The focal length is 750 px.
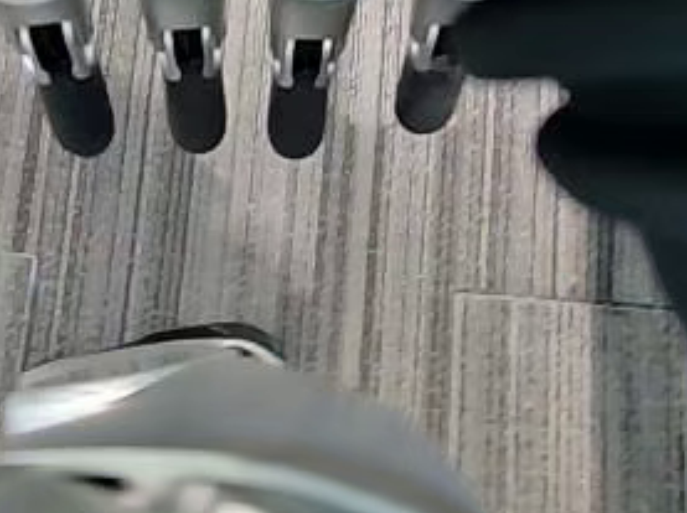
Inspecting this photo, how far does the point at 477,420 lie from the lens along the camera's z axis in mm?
476

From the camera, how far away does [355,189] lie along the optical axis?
487 mm

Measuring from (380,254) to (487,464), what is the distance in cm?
13.9

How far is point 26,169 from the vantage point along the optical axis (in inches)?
18.09

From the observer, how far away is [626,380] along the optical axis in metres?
0.489

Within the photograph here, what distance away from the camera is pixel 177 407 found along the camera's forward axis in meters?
0.252

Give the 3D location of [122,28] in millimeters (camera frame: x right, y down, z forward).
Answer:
(-147, -153, 479)

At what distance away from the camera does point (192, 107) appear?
0.172 metres

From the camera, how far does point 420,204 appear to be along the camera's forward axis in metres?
0.490

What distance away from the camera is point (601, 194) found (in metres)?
0.080

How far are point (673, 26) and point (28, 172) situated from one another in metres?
0.458

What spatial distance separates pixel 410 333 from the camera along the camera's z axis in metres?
0.479

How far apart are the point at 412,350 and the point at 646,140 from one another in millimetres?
407

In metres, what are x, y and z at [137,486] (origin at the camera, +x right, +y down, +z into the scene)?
(-0.037, 0.041, 0.132)

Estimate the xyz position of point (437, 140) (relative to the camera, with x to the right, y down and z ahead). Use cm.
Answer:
(5.9, -7.6, 49.8)
